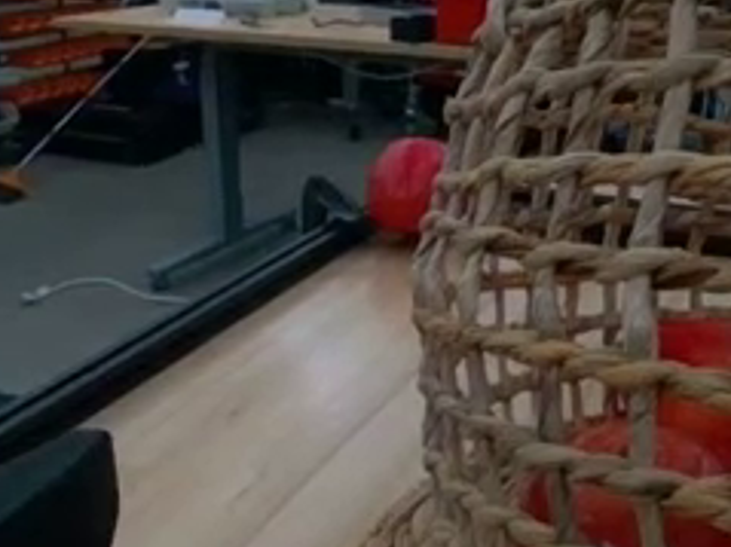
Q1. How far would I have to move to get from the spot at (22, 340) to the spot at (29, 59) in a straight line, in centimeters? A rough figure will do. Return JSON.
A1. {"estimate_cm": 179}

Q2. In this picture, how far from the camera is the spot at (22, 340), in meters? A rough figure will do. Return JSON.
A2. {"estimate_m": 2.42}

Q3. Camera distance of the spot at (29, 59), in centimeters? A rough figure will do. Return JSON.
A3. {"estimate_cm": 384}

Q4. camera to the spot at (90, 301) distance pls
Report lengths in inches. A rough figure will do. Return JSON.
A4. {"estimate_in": 104}

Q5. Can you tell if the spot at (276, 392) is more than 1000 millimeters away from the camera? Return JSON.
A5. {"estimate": false}

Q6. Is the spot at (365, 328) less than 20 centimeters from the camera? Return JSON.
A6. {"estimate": false}

